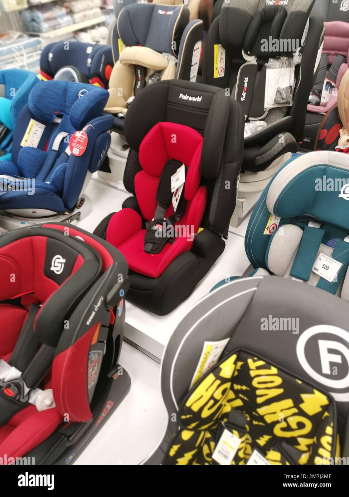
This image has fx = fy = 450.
Query: How far back from the lens is the red seat padding at pixel (145, 195), in centimetres?
Result: 129 centimeters
Query: I'm wondering how far the clear plastic bag at pixel (280, 82) is from the red seat padding at pixel (145, 195). In centimetres, please.
Result: 62 centimeters
